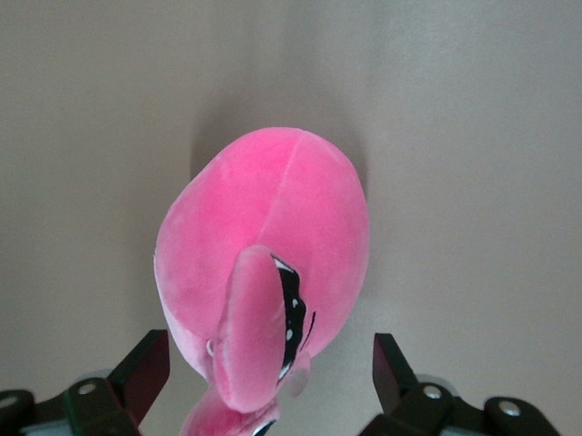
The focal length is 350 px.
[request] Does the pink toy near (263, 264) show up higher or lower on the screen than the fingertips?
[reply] higher
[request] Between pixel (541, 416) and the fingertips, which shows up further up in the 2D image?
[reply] the fingertips
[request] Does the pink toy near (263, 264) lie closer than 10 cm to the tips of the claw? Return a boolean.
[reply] true
